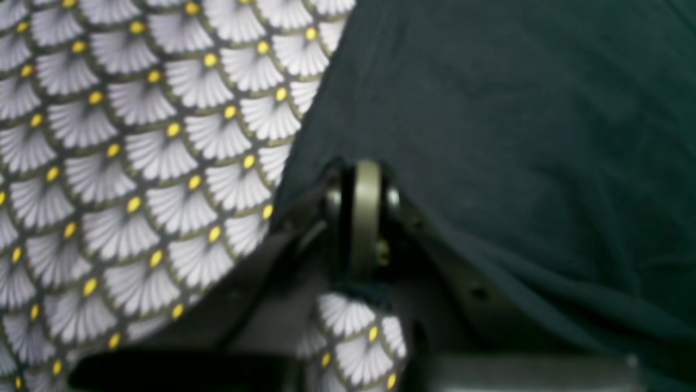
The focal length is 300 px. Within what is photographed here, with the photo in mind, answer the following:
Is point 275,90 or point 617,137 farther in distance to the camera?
point 617,137

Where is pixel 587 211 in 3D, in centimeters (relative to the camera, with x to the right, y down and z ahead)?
(15.2, 0.8, 19.0)

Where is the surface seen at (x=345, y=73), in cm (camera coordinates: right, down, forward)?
(-0.5, -7.0, 16.4)

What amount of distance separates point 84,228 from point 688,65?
406 mm

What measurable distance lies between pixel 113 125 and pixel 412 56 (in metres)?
0.160

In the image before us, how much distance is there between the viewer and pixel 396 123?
16.7 centimetres

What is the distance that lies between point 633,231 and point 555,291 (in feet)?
0.246

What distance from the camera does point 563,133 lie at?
0.190m

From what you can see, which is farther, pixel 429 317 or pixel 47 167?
pixel 47 167

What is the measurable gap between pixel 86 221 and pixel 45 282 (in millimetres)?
31

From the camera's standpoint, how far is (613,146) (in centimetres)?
19.8

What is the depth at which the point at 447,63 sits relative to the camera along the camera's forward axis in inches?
6.97

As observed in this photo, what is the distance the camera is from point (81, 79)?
13.9cm

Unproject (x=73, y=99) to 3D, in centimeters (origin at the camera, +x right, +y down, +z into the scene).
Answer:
(-13.3, -4.7, 13.8)

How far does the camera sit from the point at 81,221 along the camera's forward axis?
0.439ft

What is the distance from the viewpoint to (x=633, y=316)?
18.4 centimetres

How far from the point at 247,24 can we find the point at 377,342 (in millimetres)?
184

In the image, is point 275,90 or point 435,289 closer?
point 435,289

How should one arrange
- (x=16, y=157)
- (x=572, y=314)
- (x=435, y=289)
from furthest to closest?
(x=572, y=314)
(x=16, y=157)
(x=435, y=289)

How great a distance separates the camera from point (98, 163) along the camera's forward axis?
0.137 m

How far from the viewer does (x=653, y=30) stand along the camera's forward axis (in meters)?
0.214

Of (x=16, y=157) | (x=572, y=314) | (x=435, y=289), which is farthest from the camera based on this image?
(x=572, y=314)

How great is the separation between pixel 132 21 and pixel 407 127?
0.495 feet
